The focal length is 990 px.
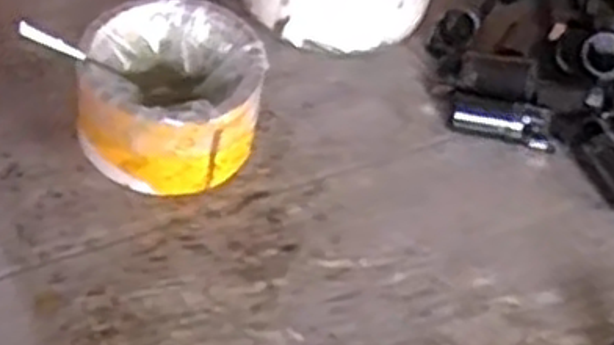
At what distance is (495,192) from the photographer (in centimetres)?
48.9

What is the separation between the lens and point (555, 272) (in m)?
0.465

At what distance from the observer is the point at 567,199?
0.493m

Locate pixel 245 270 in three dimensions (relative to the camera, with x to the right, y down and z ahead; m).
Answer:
(-0.027, 0.042, 0.435)

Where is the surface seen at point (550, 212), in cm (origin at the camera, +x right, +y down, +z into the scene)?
(11.3, 1.8, 48.7)

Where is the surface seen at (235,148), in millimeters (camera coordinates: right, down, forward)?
(-33, -11, 451)

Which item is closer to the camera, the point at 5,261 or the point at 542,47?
the point at 5,261

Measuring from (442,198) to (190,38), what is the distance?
5.59 inches

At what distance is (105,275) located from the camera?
0.419 m

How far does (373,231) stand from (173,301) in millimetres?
100

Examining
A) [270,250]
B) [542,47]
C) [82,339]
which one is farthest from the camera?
[542,47]

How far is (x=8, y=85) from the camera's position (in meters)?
0.484

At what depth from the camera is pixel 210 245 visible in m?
0.440

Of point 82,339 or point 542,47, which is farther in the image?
point 542,47

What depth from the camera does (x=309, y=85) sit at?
518 millimetres

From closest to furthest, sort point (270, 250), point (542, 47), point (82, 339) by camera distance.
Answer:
point (82, 339), point (270, 250), point (542, 47)

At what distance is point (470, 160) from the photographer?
0.501 meters

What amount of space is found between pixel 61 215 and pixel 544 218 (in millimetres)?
224

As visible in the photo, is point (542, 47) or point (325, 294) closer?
point (325, 294)

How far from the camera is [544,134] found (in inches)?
20.16

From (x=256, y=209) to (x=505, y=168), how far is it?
0.128 metres

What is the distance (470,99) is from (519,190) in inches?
2.00

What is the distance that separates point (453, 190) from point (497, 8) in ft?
0.452
